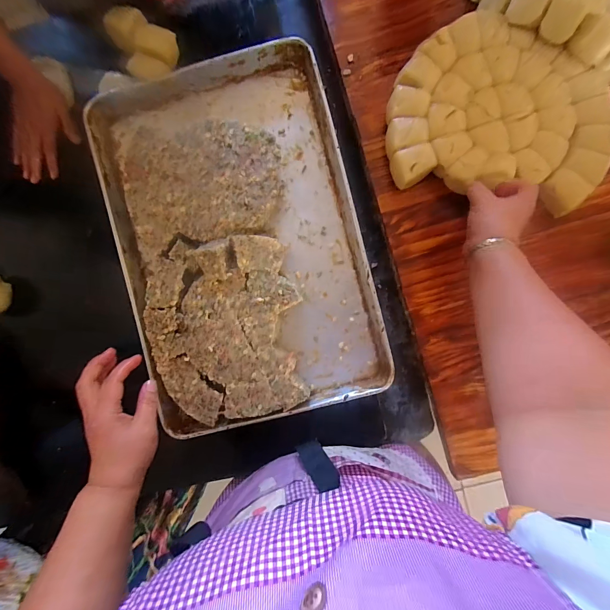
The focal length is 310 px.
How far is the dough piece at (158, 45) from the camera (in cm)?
54.7
